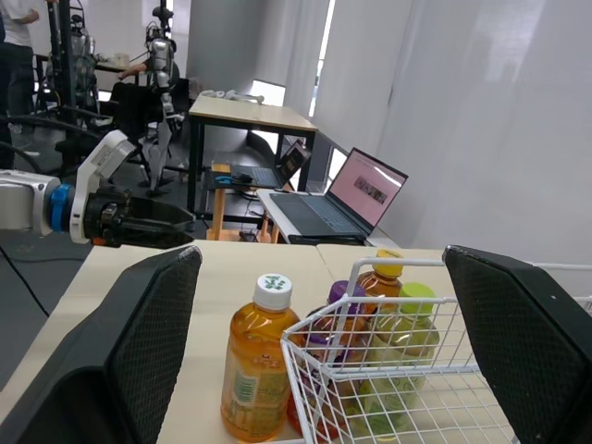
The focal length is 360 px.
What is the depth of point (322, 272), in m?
0.66
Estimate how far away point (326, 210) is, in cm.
129.0
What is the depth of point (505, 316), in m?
0.08
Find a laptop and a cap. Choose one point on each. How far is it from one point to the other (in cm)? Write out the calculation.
Laptop: pixel (371, 196), depth ≈ 125.2 cm
Cap: pixel (272, 295), depth ≈ 28.7 cm
Gap across the image ≈ 31.6 cm
Depth gap = 125.2 - 28.7 = 96.5 cm
Distance = √(gap across the image² + depth gap²) = √(31.6² + 96.5²) = 101.5 cm
